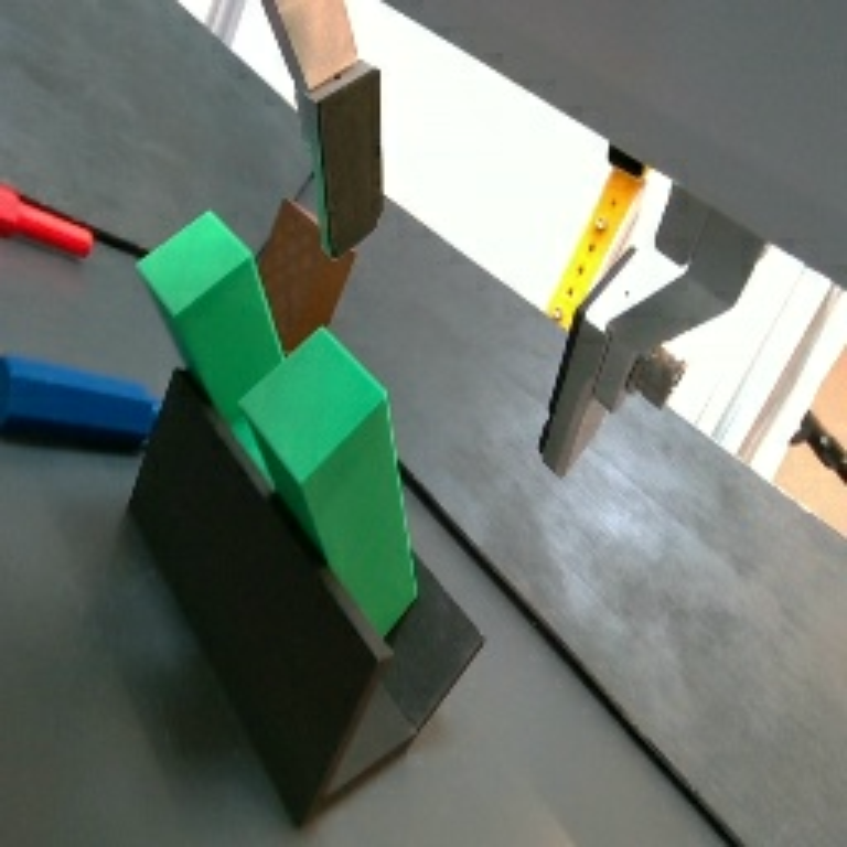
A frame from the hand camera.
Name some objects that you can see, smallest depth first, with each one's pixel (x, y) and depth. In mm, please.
green rectangular block: [322, 428], 138 mm
green rectangular block: [203, 279], 172 mm
red screwdriver: [51, 223], 337 mm

